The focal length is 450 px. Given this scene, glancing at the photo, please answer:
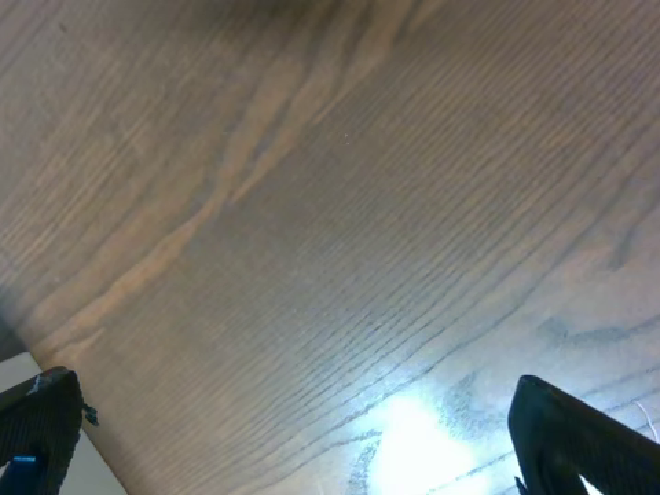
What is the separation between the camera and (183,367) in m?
0.316

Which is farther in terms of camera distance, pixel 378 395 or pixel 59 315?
pixel 59 315

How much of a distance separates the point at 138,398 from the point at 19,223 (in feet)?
0.535

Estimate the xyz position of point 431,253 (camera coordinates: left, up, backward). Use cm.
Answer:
(-6.1, -0.4, -28.0)

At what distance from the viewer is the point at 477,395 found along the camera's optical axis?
28.6 centimetres

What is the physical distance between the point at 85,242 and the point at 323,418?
214 mm

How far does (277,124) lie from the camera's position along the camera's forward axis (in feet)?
0.931

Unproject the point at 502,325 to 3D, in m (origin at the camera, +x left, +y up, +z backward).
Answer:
(-0.103, -0.047, -0.279)

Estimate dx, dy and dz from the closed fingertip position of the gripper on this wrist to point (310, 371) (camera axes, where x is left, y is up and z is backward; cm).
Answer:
(0.5, -5.0, -20.7)

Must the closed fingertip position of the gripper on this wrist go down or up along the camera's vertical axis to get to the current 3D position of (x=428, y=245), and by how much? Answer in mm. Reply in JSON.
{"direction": "up", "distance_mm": 36}

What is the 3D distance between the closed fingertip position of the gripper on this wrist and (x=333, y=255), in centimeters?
19.7

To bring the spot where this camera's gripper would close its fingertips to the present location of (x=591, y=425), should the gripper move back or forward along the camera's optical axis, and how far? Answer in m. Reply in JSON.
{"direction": "back", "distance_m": 0.021}

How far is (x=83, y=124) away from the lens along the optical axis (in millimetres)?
305

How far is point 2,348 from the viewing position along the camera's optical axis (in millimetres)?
340

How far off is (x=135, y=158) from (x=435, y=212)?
20.5 cm

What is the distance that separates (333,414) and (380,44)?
23.8 cm

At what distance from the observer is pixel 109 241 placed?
12.32 inches

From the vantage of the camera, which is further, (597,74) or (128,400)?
(128,400)

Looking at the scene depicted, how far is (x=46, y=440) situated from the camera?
0.081 m

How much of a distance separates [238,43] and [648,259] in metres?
0.273

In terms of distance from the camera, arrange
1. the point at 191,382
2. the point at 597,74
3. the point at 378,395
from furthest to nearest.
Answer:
1. the point at 191,382
2. the point at 378,395
3. the point at 597,74

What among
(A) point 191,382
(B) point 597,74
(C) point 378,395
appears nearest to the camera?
(B) point 597,74

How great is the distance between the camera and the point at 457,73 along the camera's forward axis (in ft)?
0.867

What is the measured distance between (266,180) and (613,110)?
201 mm

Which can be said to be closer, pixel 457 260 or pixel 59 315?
pixel 457 260

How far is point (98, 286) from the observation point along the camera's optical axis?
319 millimetres

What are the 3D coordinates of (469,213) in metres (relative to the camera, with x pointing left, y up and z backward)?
(-0.082, 0.020, -0.273)
